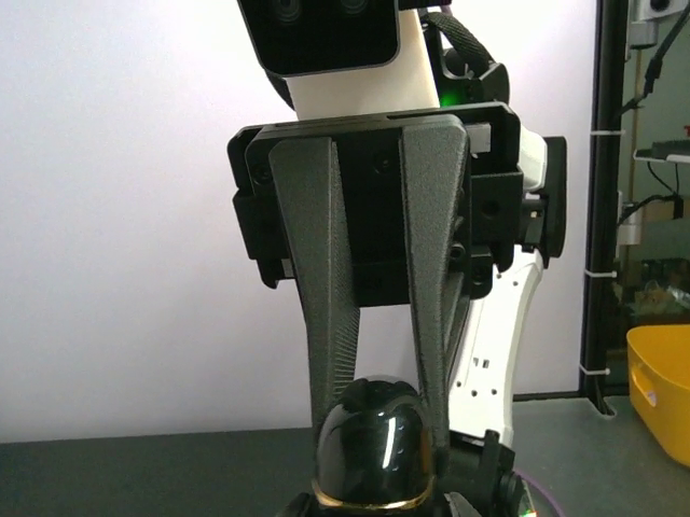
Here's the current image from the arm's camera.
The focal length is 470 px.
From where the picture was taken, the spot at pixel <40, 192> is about 719 mm away.
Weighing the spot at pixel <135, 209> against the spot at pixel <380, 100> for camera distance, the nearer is the spot at pixel <380, 100>.
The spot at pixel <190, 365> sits 763 mm from the camera.
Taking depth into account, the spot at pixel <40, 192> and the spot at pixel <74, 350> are 250 mm apart.
